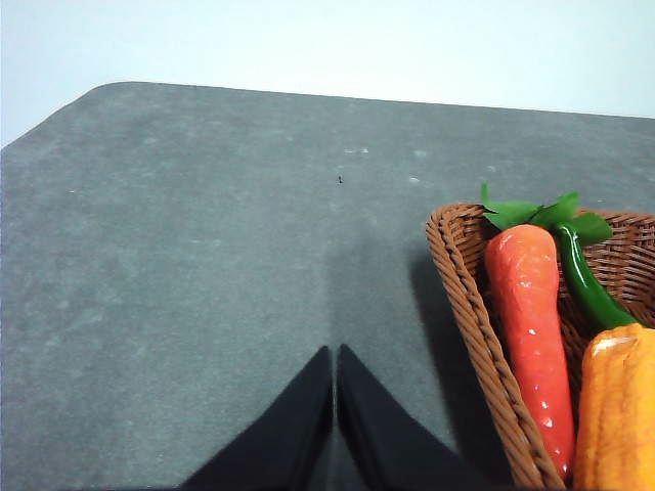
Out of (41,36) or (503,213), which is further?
(41,36)

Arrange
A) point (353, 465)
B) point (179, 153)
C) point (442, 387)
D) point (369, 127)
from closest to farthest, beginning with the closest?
1. point (353, 465)
2. point (442, 387)
3. point (179, 153)
4. point (369, 127)

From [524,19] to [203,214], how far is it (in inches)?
21.37

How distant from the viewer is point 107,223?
0.382m

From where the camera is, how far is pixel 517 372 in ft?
0.769

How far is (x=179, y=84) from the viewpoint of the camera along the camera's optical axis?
0.711m

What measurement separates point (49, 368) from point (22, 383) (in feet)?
0.047

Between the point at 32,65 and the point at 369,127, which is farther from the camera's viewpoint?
the point at 32,65

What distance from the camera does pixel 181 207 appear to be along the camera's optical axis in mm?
413

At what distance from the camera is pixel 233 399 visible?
0.823 ft

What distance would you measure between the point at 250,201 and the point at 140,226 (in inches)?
3.83

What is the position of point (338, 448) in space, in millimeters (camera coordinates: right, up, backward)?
(-1, -101, -231)

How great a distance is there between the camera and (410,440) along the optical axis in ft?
0.261

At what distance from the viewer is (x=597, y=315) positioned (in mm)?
274

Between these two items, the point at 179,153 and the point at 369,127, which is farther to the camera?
the point at 369,127

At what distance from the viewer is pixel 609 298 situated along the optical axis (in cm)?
27.9

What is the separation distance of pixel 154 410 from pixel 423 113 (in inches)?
22.47

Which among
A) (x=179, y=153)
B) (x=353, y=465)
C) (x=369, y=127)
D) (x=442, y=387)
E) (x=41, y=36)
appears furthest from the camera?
(x=41, y=36)

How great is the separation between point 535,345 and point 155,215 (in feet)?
1.027

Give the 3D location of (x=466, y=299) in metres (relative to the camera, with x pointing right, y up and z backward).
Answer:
(0.063, -0.027, -0.232)

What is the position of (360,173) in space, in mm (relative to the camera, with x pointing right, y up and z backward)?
(22, 77, -499)

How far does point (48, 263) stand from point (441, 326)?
28.0 cm

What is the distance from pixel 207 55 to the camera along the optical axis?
2.247ft
